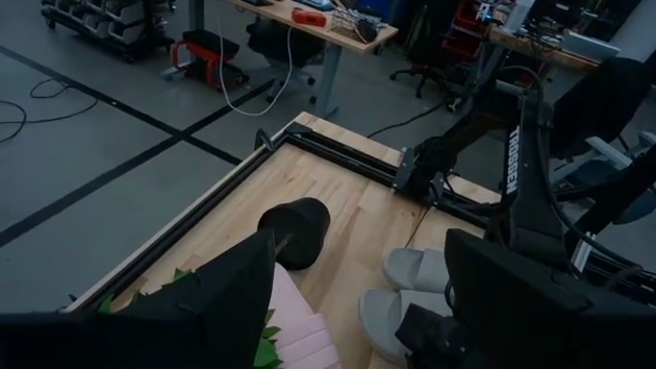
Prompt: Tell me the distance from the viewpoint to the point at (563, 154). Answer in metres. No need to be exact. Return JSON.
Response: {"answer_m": 2.00}

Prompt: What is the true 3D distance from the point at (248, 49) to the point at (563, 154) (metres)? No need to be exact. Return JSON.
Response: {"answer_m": 2.99}

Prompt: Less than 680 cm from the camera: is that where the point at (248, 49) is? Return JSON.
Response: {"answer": true}

